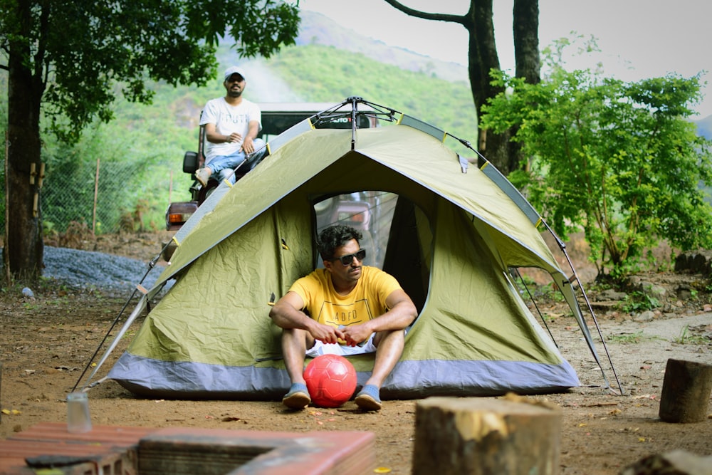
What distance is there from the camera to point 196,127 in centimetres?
3512

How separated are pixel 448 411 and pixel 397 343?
2631mm

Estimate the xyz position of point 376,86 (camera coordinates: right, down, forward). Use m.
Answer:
(1.21, -9.04, 42.88)

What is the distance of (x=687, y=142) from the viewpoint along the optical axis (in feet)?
27.2

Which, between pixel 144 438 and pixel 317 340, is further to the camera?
pixel 317 340

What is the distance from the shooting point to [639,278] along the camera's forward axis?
8312 mm

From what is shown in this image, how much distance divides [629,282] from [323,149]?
4965 mm

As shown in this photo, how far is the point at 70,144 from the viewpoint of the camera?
10961mm

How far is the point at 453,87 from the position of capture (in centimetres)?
4716

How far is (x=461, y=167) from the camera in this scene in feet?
16.8

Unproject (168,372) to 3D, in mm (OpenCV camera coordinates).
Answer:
(-1223, 877, 4668)

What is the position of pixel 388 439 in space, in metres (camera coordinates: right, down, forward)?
(0.16, 1.01, 3.56)

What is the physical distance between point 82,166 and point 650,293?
495 inches

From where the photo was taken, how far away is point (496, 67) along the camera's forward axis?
10.7m

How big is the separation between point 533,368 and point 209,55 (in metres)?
7.03

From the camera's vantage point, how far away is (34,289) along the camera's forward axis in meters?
9.55

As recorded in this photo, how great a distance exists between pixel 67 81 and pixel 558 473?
872 centimetres

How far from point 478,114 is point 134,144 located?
1311 cm

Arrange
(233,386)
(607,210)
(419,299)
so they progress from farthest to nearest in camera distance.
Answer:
(607,210)
(419,299)
(233,386)

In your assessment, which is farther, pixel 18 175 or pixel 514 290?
pixel 18 175

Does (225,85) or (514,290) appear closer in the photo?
(514,290)

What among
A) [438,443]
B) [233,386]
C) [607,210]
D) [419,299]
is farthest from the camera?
[607,210]

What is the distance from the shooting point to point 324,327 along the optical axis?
14.7 feet
